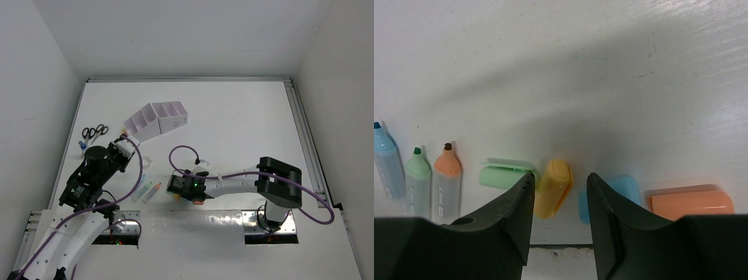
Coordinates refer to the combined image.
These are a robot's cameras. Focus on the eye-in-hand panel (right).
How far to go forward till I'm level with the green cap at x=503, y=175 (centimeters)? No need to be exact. 1 cm
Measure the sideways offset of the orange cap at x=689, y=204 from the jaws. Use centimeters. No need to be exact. Right: 7 cm
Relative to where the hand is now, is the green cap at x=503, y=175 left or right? Left
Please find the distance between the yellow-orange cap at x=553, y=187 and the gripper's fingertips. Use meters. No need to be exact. 0.01 m
